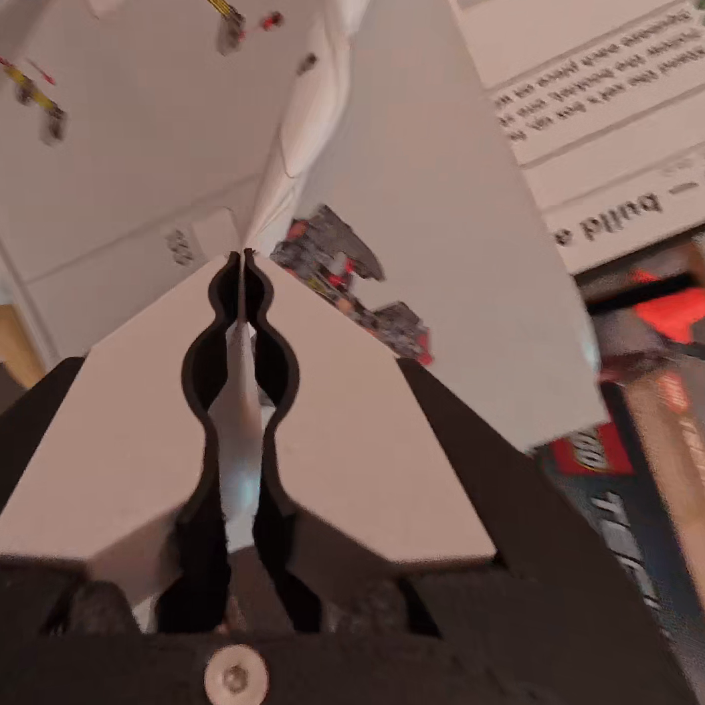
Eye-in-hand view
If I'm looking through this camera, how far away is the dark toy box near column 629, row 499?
around 33.2 centimeters
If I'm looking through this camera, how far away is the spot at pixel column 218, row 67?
around 17.6 centimeters
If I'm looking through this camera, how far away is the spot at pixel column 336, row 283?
around 19.9 centimeters
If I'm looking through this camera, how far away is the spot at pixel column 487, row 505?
around 7.7 centimeters
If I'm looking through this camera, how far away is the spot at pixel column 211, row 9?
around 17.0 centimeters
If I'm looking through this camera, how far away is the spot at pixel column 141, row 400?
around 8.1 centimeters
